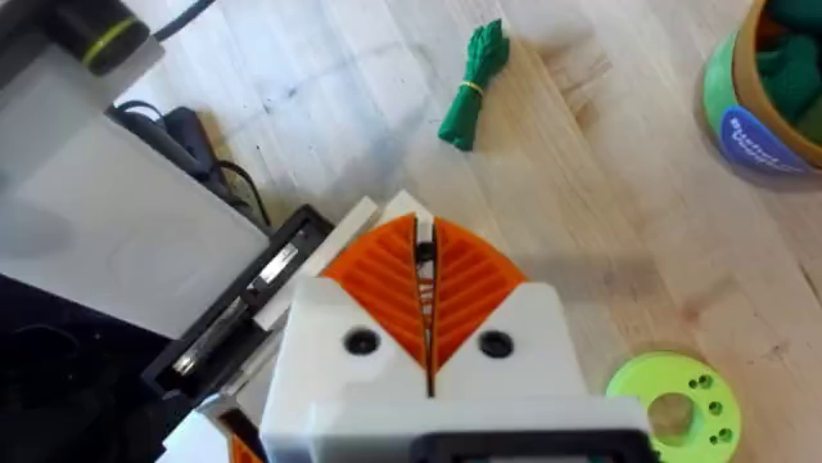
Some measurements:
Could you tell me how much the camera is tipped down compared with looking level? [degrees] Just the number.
81
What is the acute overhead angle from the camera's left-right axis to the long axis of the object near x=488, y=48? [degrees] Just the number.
71
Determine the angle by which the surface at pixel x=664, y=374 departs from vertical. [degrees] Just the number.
87
